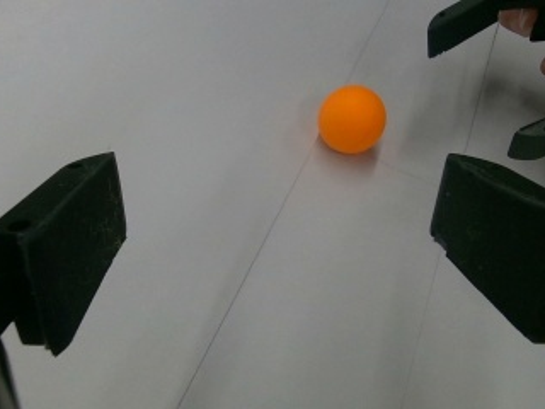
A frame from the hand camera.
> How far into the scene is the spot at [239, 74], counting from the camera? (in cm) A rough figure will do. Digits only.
26
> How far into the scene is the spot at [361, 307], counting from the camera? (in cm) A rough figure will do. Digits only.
19
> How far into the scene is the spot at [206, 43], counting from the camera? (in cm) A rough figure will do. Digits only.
27
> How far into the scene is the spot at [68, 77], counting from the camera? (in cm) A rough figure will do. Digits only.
24
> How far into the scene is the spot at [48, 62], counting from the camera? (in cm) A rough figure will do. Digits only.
24
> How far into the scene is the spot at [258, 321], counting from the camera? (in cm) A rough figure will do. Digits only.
18
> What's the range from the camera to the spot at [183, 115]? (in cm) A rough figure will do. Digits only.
24
